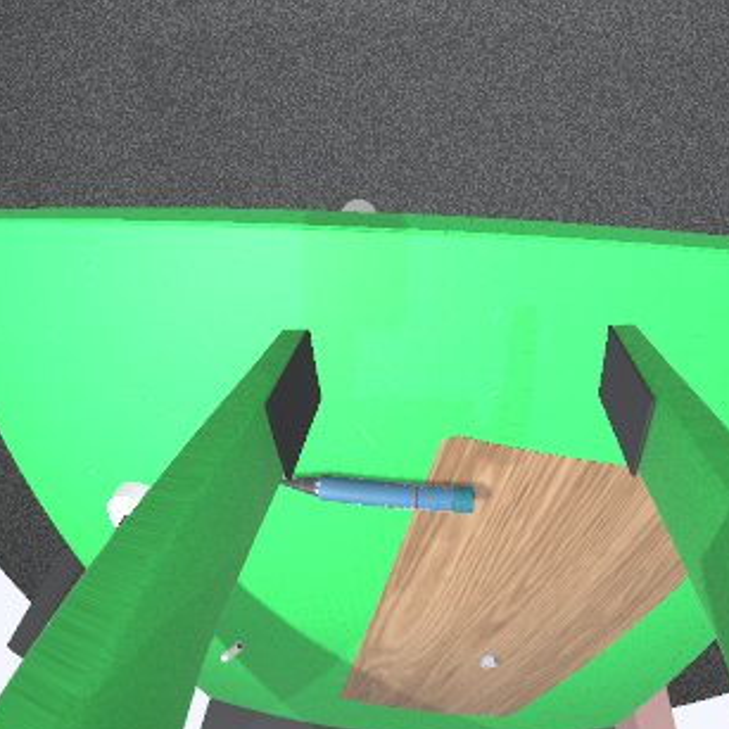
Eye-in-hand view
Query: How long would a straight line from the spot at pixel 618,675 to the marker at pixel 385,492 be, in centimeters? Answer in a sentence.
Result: distance from the spot at pixel 618,675 to the marker at pixel 385,492 is roughly 49.4 cm
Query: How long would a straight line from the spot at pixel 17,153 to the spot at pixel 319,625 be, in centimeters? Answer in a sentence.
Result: distance from the spot at pixel 17,153 to the spot at pixel 319,625 is roughly 165.0 cm
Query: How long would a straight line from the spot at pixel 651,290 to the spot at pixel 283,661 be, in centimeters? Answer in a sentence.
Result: distance from the spot at pixel 651,290 to the spot at pixel 283,661 is roughly 60.2 cm
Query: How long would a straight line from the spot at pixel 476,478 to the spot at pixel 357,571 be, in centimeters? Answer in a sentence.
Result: distance from the spot at pixel 476,478 to the spot at pixel 357,571 is roughly 15.0 cm
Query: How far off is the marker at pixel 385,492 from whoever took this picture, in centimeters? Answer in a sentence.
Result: The range from the camera to the marker at pixel 385,492 is 28.4 cm.
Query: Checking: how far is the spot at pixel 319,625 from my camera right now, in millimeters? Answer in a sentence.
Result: From the lens, the spot at pixel 319,625 is about 448 mm away.
